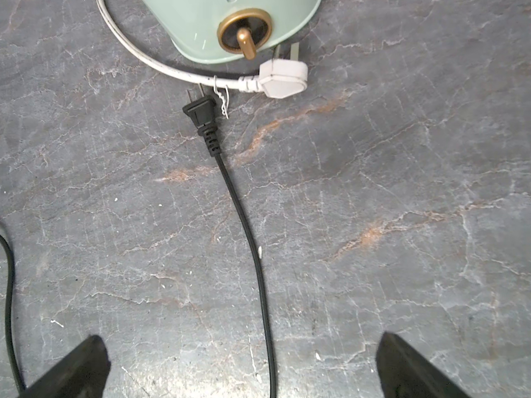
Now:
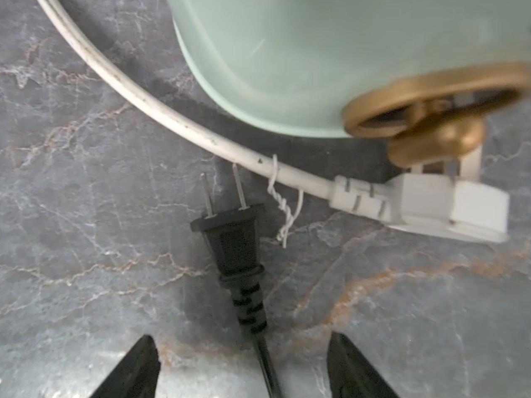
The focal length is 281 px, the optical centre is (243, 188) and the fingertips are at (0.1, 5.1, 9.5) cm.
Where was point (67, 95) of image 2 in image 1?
[132, 76]
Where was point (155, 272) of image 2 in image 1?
[174, 141]
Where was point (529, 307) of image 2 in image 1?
[347, 122]
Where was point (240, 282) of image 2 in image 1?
[205, 130]
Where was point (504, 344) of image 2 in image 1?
[336, 142]
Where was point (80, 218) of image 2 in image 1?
[142, 125]
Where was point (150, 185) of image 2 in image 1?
[169, 105]
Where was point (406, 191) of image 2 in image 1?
[260, 72]
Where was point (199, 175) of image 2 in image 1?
[187, 95]
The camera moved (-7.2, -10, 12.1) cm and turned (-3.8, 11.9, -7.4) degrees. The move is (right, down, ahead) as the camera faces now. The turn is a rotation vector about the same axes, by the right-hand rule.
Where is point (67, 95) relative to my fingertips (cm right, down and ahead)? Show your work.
Match in image 1: (132, 76)
Lens distortion: small, but non-square pixels can throw off triangulation
Depth by eye: about 12.0 cm
Right of the camera: about -7.5 cm
Down from the camera: about -3.7 cm
Offset = (right, down, depth) - fingertips = (-7.5, -3.7, 12.0) - (0.1, 5.1, 9.5) = (-7.6, -8.8, 2.5) cm
Would the fingertips close on that exact spot? no
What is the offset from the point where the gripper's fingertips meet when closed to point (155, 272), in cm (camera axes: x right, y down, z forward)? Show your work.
Match in image 1: (174, 141)
Lens distortion: small
Without the rotation = (174, 141) rotated by (3.8, -11.9, 7.4) degrees = (115, 104)
Shift in y = 104 - 272 = -168 px
Pixels from centre = 104 - 188 = -84 px
Depth = (focal length * move down - pixels from centre * move ahead) / shift = (281 * (-10) - (-84) * 12.1) / (-168) = (-2810 - (-1016.4)) / (-168) = -1793.6 / (-168) = 10.7 cm
Right of the camera: about -3.4 cm
Down from the camera: about 3.0 cm
Offset = (right, down, depth) - fingertips = (-3.4, 3.0, 10.7) - (0.1, 5.1, 9.5) = (-3.5, -2.1, 1.2) cm
Would the fingertips close on that exact spot? no
